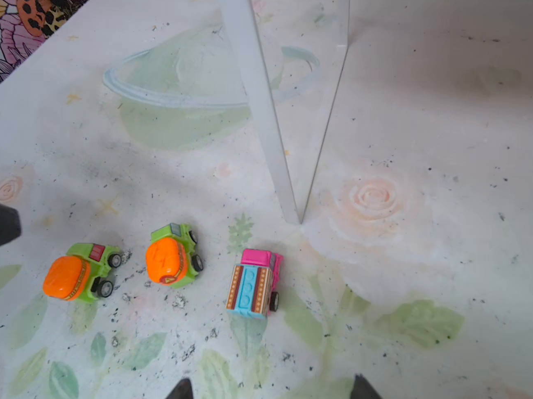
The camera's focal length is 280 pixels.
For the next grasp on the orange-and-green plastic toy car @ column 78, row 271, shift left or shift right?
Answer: left
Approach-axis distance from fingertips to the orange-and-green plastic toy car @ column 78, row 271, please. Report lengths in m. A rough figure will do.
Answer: 0.11 metres
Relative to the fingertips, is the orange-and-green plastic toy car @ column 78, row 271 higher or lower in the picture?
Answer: higher
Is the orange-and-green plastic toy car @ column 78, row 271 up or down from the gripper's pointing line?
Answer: down
